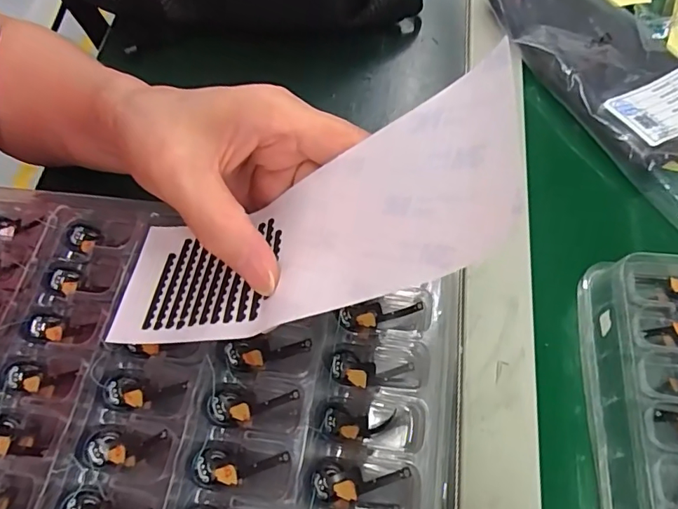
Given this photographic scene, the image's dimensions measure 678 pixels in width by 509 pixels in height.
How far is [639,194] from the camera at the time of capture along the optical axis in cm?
34.1

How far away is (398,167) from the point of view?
155 mm

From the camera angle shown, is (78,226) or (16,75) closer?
(78,226)

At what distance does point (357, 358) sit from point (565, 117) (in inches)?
10.19

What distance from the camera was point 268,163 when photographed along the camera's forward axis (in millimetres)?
204

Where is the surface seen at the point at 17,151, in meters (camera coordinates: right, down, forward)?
(-0.225, -0.072, 0.352)

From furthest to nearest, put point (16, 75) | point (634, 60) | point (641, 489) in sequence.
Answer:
point (634, 60)
point (16, 75)
point (641, 489)

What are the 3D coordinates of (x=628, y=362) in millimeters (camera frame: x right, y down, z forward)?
(149, 55, 254)

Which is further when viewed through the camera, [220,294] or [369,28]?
[369,28]

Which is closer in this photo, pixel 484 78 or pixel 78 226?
pixel 484 78

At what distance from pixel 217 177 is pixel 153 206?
74mm

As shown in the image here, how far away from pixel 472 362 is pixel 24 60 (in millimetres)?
334

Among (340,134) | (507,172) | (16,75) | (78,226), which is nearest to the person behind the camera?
(507,172)

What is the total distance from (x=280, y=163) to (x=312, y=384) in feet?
0.31

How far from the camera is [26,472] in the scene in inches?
8.09

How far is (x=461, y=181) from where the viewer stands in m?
0.13

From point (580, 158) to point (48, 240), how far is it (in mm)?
353

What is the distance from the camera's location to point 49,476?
0.20 meters

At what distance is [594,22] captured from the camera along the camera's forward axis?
375mm

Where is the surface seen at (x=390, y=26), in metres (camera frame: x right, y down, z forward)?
(0.041, -0.181, 0.396)

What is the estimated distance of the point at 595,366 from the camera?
0.27 m

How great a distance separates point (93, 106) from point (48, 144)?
0.09m

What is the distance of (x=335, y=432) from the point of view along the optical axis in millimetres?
210
